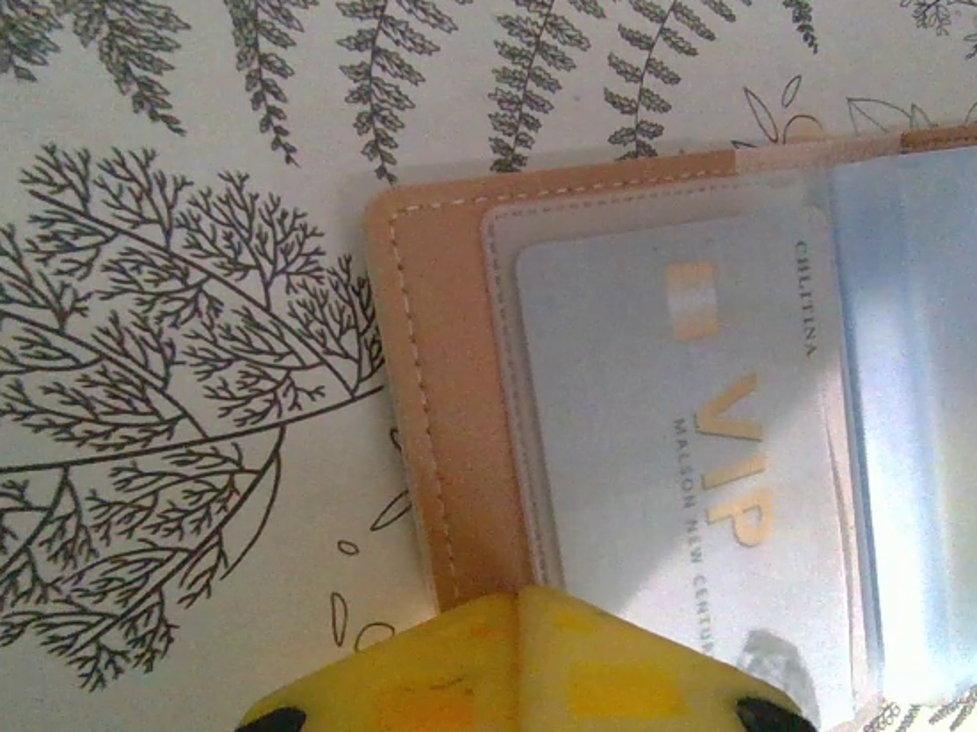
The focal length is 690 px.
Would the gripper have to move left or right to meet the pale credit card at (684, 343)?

Right!

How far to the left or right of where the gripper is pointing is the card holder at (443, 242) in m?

Roughly 0.010 meters to the left.

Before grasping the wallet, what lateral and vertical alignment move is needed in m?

Jog 0.032 meters to the right and 0.024 meters up.

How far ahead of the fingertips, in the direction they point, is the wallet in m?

Approximately 0.022 meters.

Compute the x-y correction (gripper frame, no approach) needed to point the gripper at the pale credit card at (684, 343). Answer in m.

In gripper coordinates, pointing the fingers straight at the pale credit card at (684, 343) calls for a shift of 0.023 meters to the right and 0.032 meters up.

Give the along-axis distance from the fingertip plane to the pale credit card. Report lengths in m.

About 0.021 meters.

